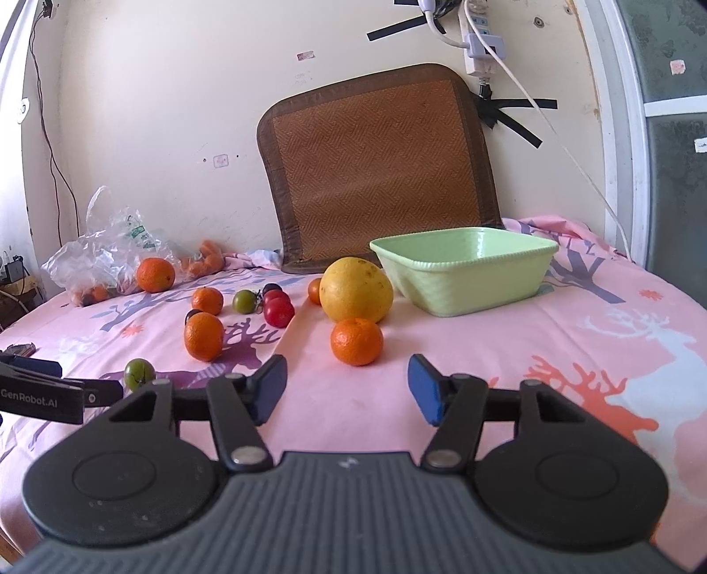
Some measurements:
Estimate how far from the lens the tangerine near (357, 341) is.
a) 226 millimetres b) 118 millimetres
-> a)
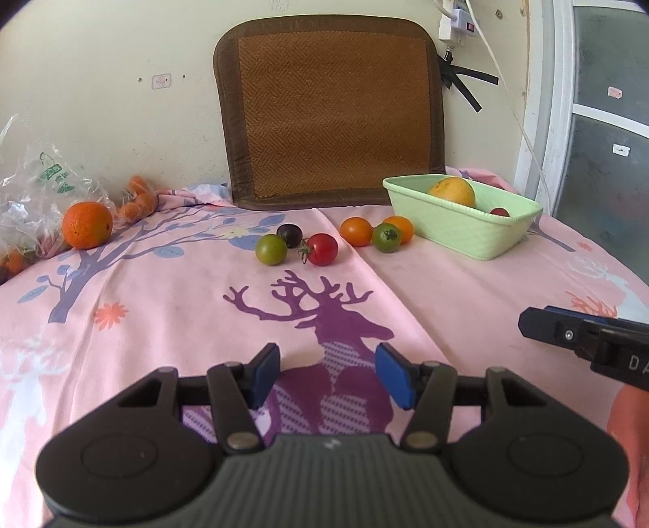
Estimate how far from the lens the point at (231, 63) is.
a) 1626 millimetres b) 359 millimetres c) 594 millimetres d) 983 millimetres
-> b)
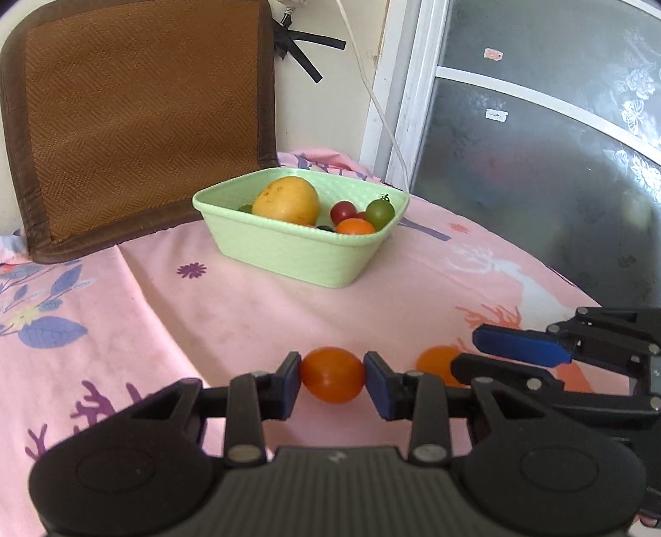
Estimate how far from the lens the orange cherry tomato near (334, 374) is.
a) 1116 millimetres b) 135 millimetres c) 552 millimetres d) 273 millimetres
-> b)
